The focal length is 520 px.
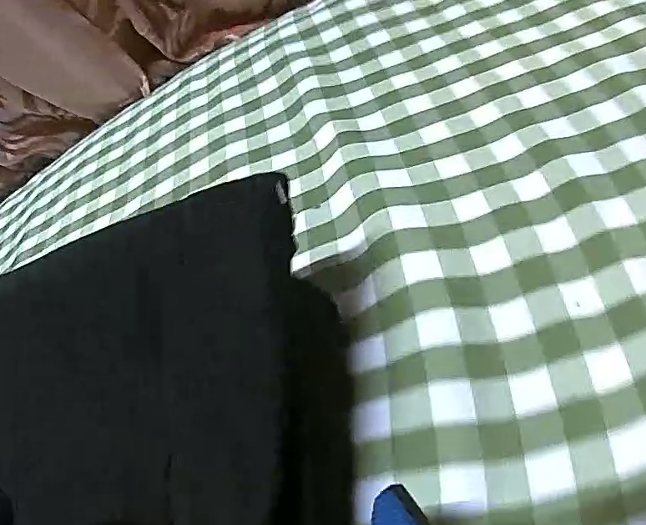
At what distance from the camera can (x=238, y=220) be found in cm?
16.8

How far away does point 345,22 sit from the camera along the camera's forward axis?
0.355 metres

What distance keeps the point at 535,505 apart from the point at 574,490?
1.3cm

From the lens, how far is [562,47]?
9.96 inches

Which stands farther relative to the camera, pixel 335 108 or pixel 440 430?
pixel 335 108

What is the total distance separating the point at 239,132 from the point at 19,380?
0.737ft

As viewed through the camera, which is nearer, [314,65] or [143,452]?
[143,452]

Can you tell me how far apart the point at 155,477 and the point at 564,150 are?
8.29 inches

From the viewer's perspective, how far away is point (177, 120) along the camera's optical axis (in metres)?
0.382

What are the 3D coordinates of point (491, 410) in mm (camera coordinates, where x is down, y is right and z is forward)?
(44, 56, 155)

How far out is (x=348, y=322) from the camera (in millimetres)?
202

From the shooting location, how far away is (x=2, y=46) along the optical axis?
0.373 metres

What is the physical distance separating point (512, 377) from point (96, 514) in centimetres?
13.6

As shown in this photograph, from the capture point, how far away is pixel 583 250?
180 mm

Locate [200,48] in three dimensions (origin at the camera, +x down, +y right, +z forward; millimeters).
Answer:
(-207, -103, 452)

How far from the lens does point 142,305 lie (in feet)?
0.515

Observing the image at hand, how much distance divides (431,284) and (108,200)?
0.267m

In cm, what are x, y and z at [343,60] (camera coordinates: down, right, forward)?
(-13.7, 2.0, 33.2)

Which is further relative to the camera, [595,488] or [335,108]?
[335,108]

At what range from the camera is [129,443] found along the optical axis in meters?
0.129

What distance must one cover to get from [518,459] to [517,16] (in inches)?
10.57

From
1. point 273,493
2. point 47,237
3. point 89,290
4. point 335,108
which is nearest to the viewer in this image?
point 273,493

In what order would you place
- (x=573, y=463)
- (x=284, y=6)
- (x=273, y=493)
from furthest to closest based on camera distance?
1. (x=284, y=6)
2. (x=573, y=463)
3. (x=273, y=493)
